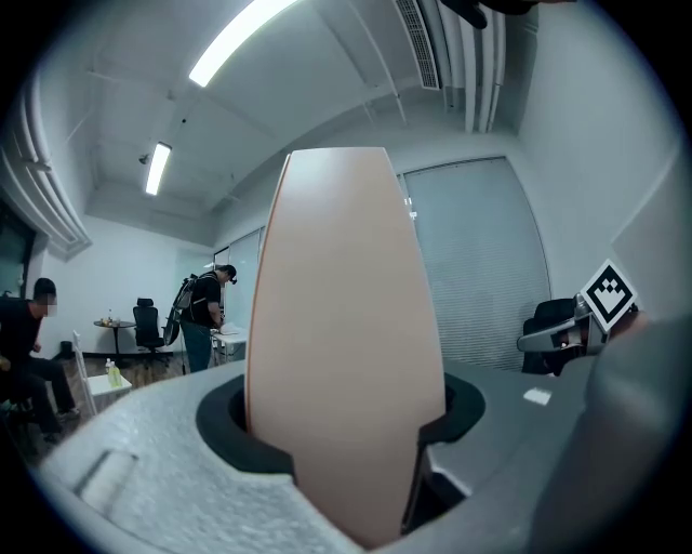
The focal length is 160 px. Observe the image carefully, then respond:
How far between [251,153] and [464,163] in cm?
288.5

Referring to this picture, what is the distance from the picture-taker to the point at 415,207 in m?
1.376

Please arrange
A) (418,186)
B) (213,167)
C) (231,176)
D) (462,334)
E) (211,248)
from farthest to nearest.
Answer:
1. (211,248)
2. (231,176)
3. (213,167)
4. (418,186)
5. (462,334)

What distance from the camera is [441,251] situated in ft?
4.038

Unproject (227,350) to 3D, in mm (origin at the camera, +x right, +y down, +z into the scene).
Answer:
(-2121, 1338, 2411)

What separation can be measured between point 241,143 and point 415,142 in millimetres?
2421

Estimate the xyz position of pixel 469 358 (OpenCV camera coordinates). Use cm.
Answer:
(96.5, 64.7, 101.1)

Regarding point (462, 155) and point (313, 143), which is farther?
point (313, 143)

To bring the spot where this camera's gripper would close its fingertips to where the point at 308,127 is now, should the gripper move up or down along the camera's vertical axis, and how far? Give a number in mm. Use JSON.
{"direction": "up", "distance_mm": 2038}

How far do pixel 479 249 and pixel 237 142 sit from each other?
330.3cm

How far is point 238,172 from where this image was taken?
2346 mm

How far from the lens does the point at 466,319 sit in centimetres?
107.2

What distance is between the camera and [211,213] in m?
3.417

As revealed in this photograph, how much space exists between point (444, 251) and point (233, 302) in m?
3.242

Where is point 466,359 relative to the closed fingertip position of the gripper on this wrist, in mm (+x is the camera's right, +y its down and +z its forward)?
(935, 604, 912)

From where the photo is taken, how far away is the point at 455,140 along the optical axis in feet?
3.970

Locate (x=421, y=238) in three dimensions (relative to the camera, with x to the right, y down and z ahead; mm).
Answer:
(653, -322, 1324)

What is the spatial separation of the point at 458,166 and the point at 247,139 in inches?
108.60

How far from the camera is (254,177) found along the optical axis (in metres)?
2.710

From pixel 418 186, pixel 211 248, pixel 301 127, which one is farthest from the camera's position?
pixel 211 248

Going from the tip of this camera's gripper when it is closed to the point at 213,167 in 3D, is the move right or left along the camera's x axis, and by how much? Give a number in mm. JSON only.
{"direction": "left", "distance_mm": 2349}

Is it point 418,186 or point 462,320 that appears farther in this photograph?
point 418,186

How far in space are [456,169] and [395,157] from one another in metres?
0.658

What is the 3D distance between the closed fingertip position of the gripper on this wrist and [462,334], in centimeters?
137.2

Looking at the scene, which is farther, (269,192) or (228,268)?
(269,192)

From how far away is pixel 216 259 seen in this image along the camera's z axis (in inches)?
133.19

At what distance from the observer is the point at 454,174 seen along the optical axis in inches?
48.39
